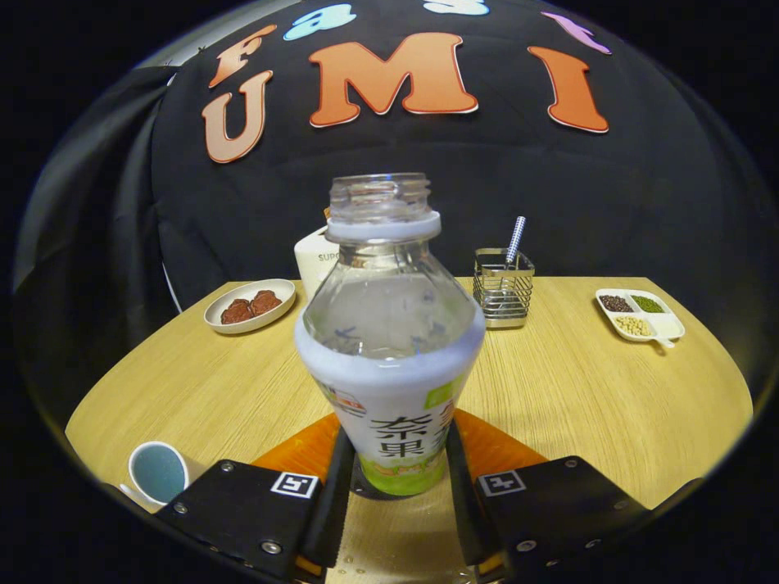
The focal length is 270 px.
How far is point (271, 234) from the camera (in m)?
0.637
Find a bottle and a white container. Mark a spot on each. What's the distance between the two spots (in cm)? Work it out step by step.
Bottle: at (391, 320), depth ≈ 6.9 cm
White container: at (314, 251), depth ≈ 27.6 cm
Offset across the image ≈ 11.2 cm
Depth offset = 27.6 - 6.9 = 20.7 cm
Distance = √(offset across the image² + depth offset²) = √(11.2² + 20.7²) = 23.5 cm
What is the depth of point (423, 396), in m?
0.070
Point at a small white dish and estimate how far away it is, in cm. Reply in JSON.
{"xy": [282, 287], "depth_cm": 52.9}
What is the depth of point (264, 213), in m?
0.607
